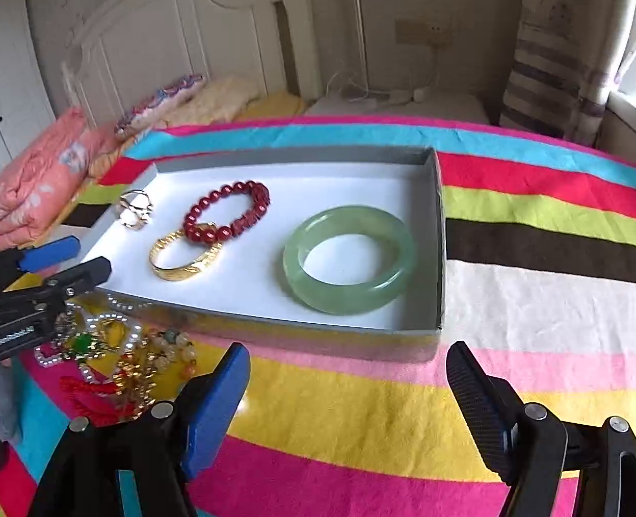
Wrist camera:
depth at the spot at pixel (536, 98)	50.1 centimetres
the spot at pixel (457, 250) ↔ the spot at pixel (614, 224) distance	16.3 centimetres
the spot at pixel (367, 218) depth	19.5 centimetres
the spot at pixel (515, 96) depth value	54.5 centimetres
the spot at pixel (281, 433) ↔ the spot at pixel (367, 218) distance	13.4 centimetres
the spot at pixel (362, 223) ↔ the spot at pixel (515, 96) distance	64.9 centimetres
